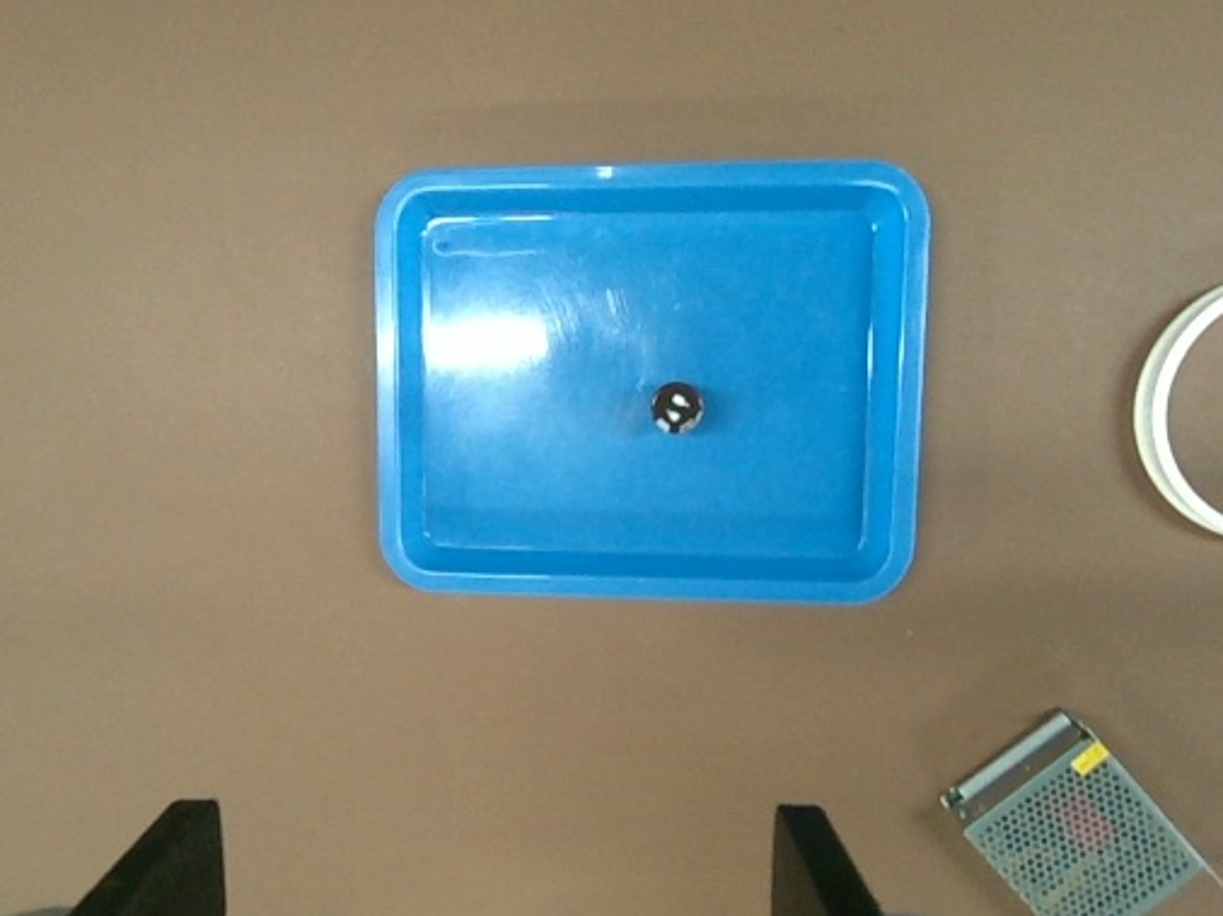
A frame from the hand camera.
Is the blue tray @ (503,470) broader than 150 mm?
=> Yes
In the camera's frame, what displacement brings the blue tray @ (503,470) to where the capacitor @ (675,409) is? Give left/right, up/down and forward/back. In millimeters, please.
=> Right 104 mm, up 33 mm, back 66 mm
